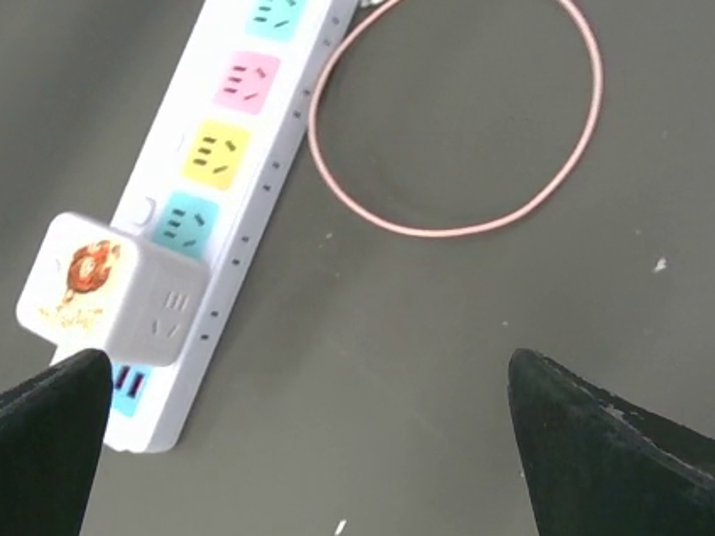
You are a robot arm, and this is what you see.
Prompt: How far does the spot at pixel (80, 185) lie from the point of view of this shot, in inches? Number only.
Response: 16

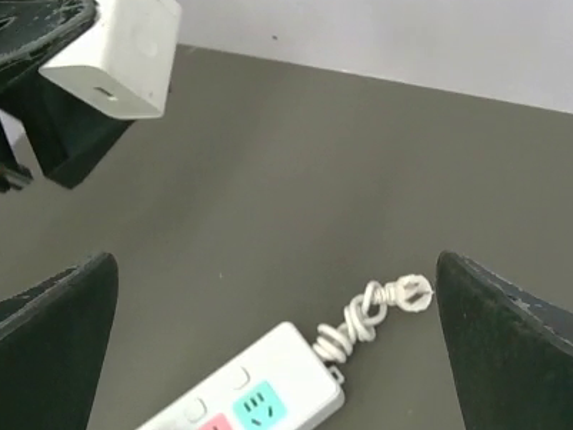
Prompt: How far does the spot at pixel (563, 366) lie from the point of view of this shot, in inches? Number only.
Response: 3

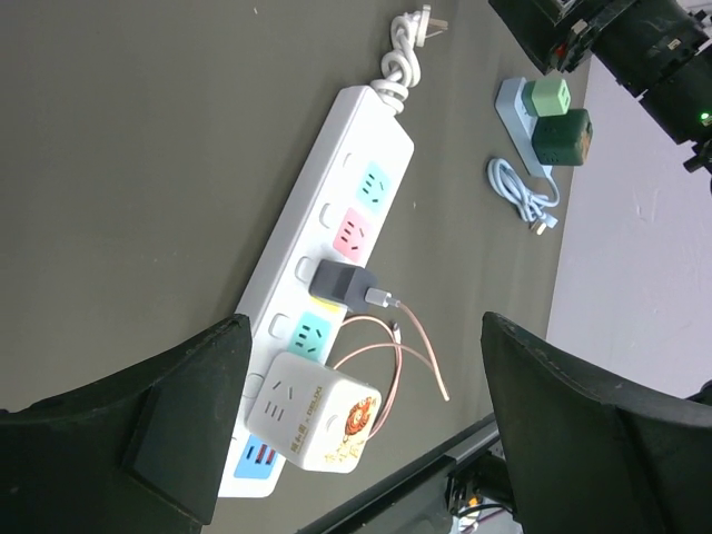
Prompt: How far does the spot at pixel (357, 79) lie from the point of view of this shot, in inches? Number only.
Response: 14

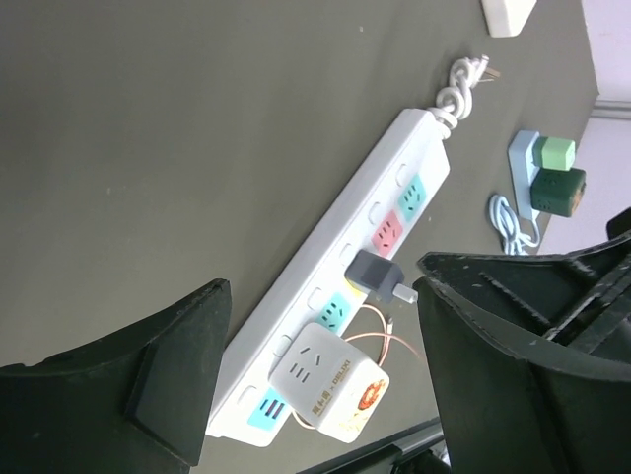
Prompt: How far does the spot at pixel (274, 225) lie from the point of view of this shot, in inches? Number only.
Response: 11

